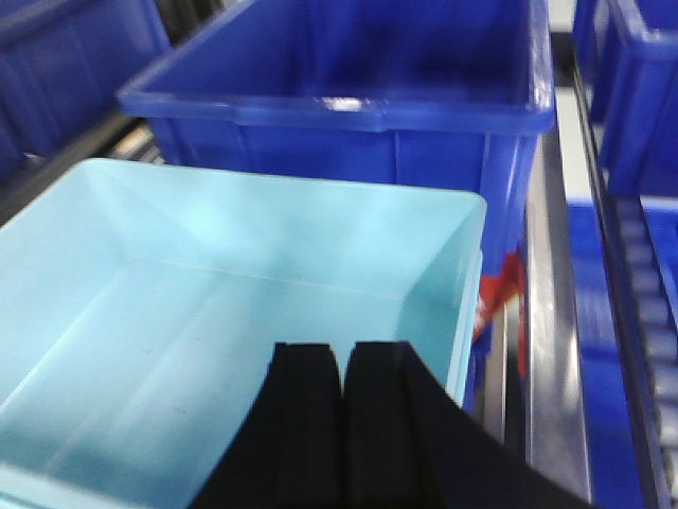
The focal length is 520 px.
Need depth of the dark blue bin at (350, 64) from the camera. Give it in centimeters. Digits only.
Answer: 85.4
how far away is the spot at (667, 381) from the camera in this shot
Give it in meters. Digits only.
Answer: 0.386
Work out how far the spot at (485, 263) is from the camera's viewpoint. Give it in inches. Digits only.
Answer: 17.7
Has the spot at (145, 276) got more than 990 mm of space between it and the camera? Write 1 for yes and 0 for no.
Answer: 0
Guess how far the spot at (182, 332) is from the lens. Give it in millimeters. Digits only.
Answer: 418
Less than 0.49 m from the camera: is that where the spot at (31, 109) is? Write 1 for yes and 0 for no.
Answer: 0
